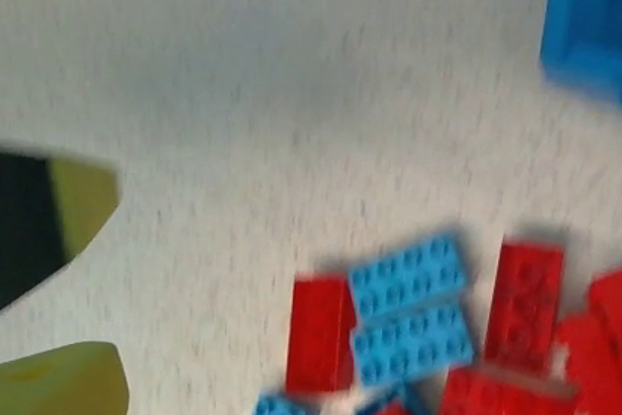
the red brick_width = 3.6 cm
the red brick distance from viewpoint = 32.9 cm
the red brick len = 6.5 cm
